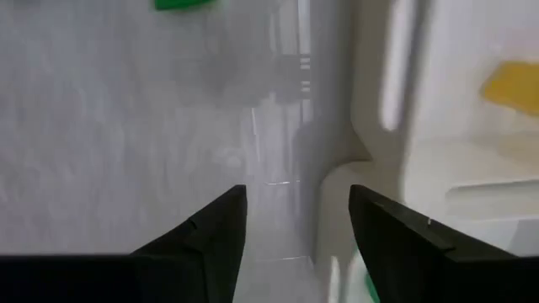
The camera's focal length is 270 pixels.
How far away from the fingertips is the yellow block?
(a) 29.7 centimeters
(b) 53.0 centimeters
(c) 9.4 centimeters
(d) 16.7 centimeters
d

